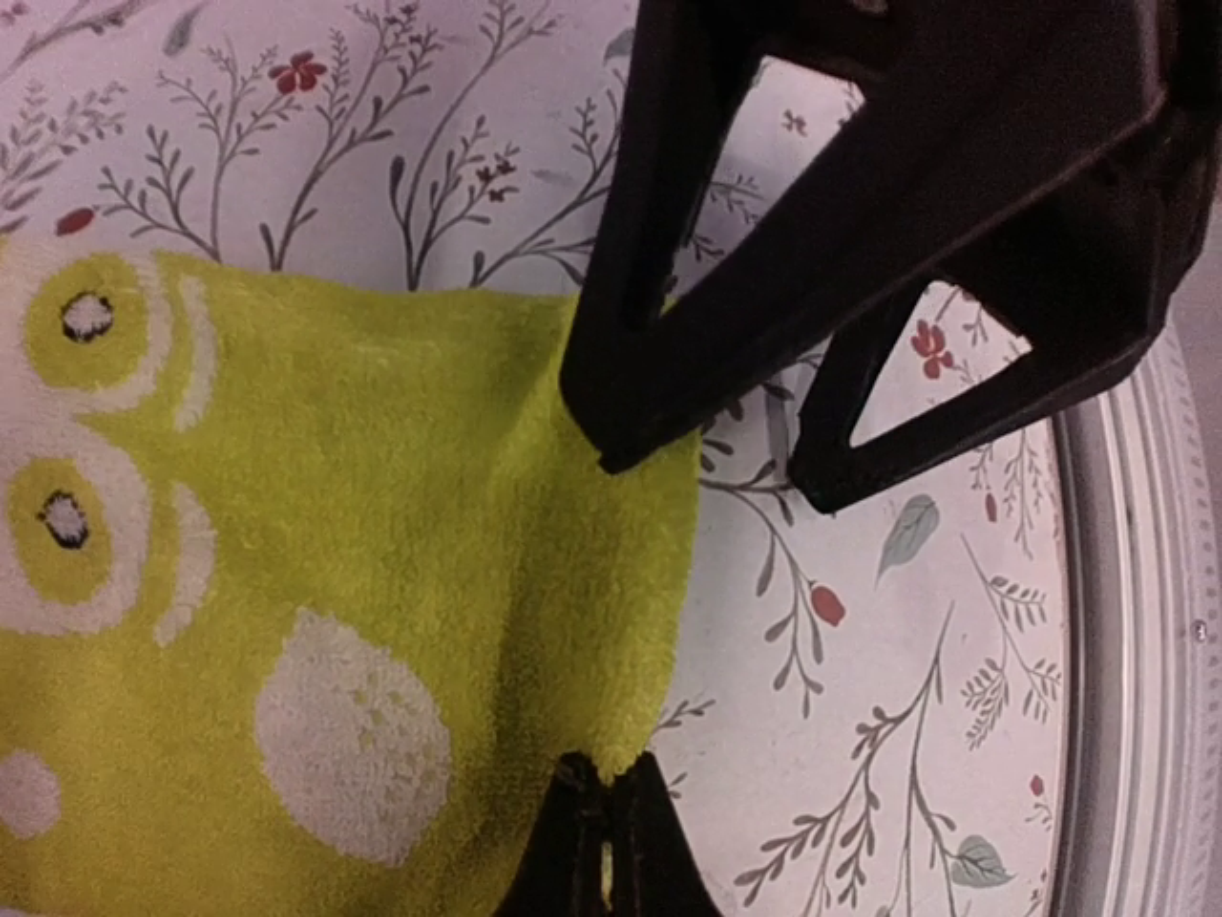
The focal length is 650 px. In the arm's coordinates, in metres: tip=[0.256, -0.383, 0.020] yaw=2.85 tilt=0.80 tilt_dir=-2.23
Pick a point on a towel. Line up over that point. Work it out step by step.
Towel: at (329, 574)
Where the gripper would land: (574, 758)
Error right in the picture ~ -0.043 m
Error up in the picture ~ 0.031 m
Picture right, in the arm's axes = (cos(yaw), sin(yaw)) = (cos(2.85), sin(2.85)) = (-0.958, 0.287)
Picture up, in the arm's axes = (-sin(yaw), cos(yaw)) = (-0.287, -0.958)
Move = error right * picture right + error up * picture up = -0.043 * (-0.958, 0.287) + 0.031 * (-0.287, -0.958) = (0.032, -0.042) m
Goal = tip + move = (0.256, -0.383) + (0.032, -0.042) = (0.288, -0.425) m
Length of the move = sqrt(0.032**2 + (-0.042)**2) = 0.053 m
Lined up already (within 0.02 m)? 0.053 >= 0.02, so no
